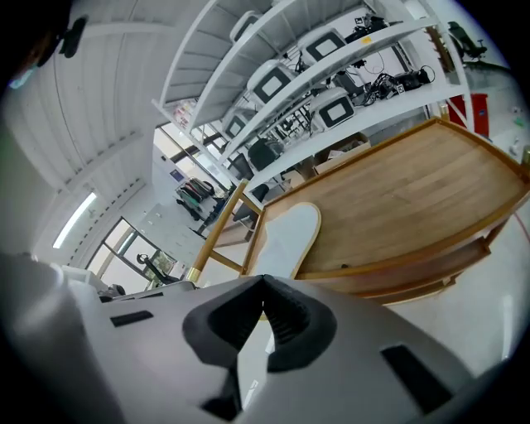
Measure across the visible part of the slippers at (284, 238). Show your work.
True size ≈ 9.2 cm
Edges: (265, 233), (311, 247)
Apparent size = √((311 − 265)² + (247 − 233)²) = 48 px
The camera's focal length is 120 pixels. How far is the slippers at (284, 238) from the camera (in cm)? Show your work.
Depth = focal length × true size ÷ apparent size = 120 × 9.2 ÷ 48 = 23.0 cm
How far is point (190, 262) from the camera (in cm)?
303.9
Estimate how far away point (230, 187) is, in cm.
524.9
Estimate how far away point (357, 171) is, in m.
0.257
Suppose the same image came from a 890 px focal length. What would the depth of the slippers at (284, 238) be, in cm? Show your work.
Depth = focal length × true size ÷ apparent size = 890 × 9.2 ÷ 48 = 170.6 cm
